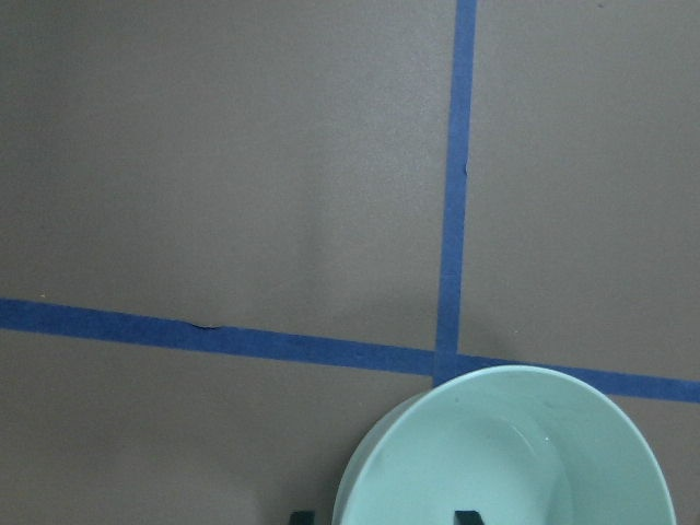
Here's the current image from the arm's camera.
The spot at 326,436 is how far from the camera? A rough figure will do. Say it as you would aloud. nineteen centimetres
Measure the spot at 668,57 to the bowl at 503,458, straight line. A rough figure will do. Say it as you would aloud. twenty-two centimetres
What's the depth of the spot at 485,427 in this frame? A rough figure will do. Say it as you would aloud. twenty centimetres
